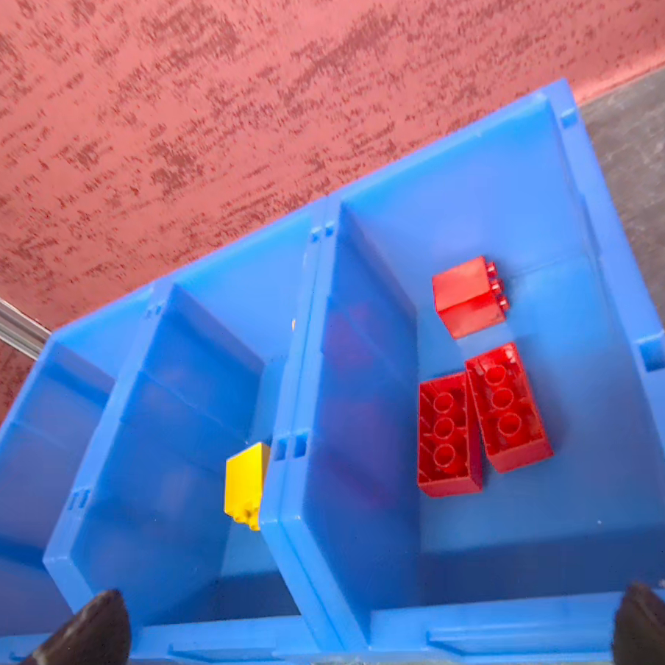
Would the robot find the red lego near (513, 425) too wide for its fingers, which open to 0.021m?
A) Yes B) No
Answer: A
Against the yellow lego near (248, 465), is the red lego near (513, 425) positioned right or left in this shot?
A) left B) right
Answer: B
